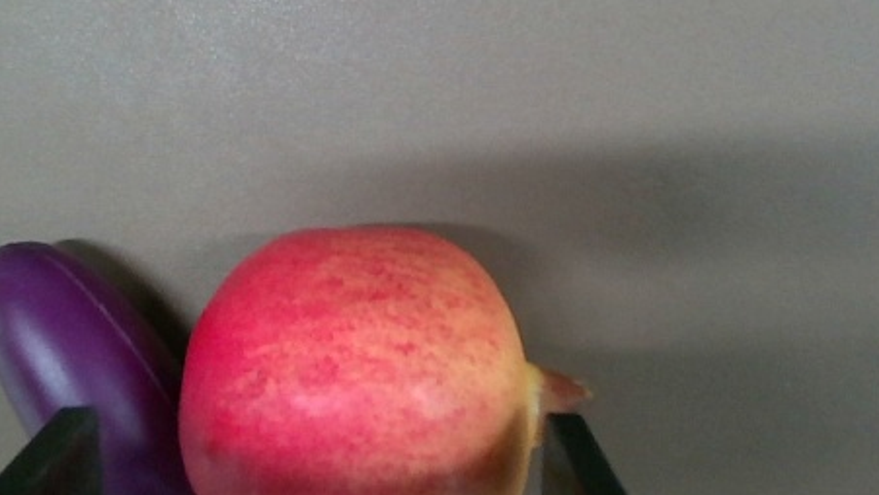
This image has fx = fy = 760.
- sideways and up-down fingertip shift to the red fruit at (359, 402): 0.3 in right and 0.8 in up
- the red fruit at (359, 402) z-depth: 5.3 in
